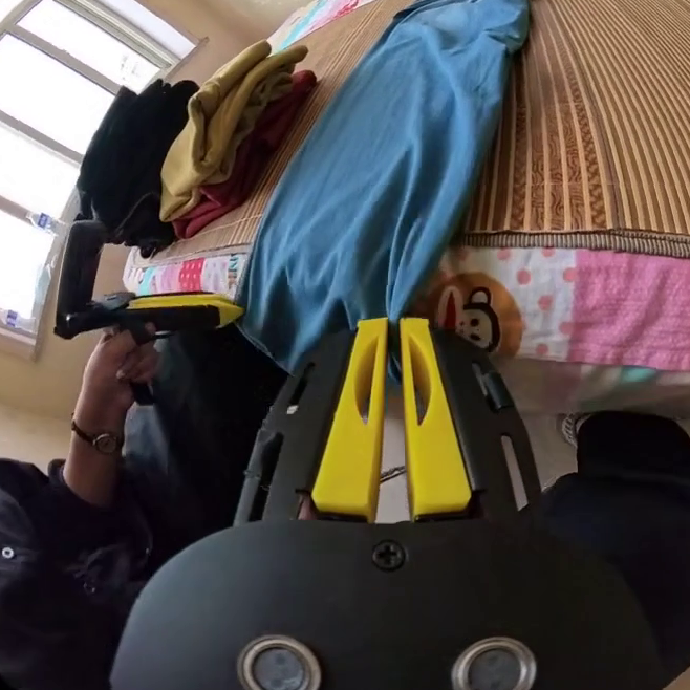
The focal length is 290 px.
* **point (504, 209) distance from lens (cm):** 16.2
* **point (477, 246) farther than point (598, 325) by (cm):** 4.2
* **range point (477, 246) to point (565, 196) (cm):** 6.9
